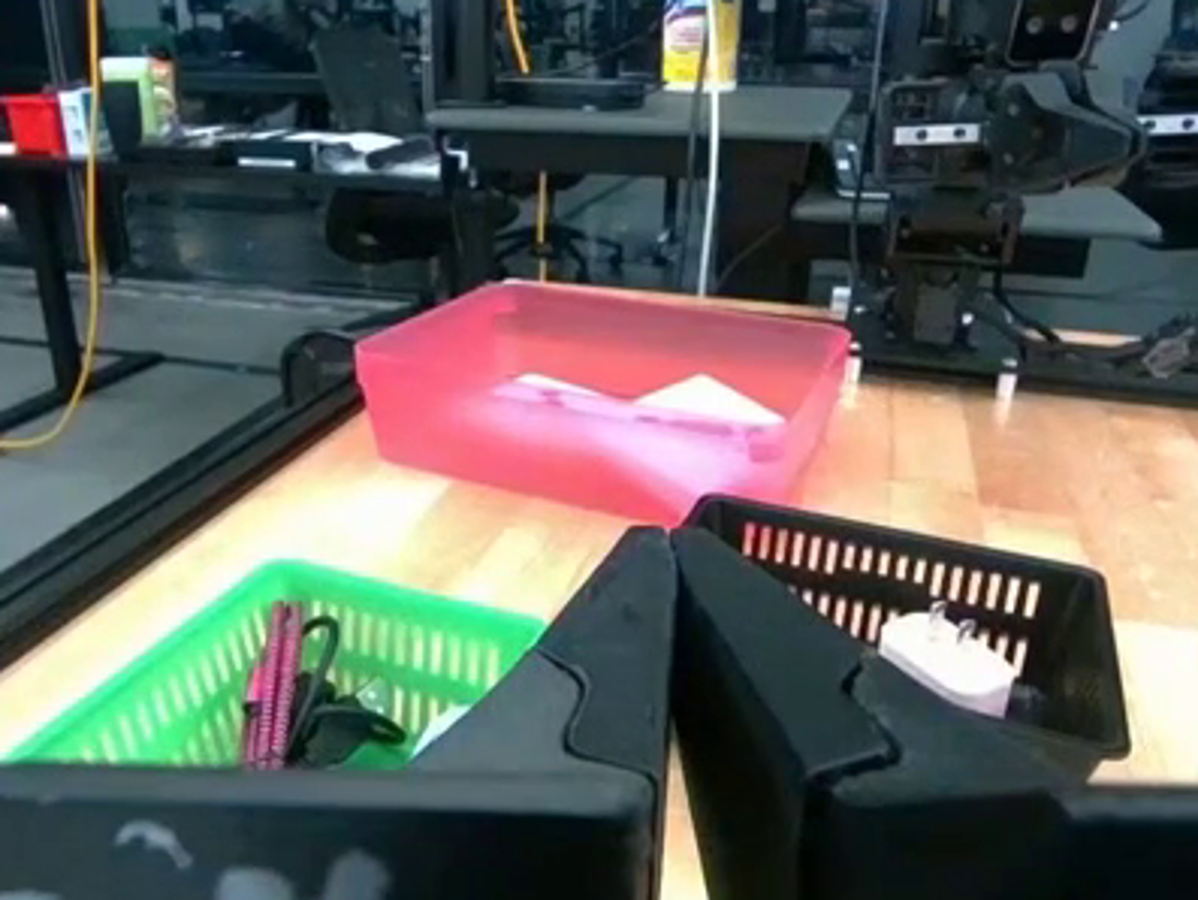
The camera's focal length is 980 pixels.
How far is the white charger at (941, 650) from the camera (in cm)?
31.0
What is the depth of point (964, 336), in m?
0.72
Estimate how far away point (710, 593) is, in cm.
8.7
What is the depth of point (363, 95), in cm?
279.7
